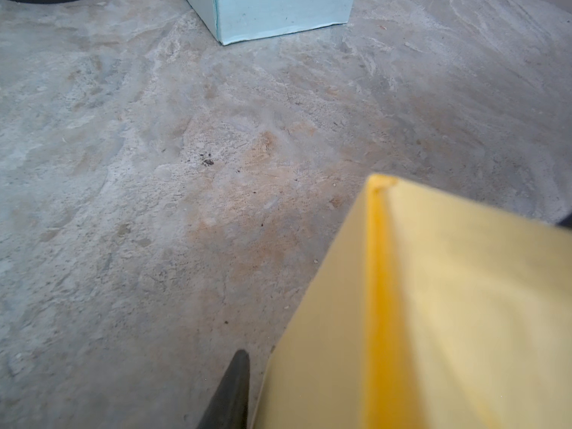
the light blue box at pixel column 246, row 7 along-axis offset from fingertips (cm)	20.9
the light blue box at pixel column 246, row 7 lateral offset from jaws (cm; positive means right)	-1.8
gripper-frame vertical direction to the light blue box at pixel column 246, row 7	up
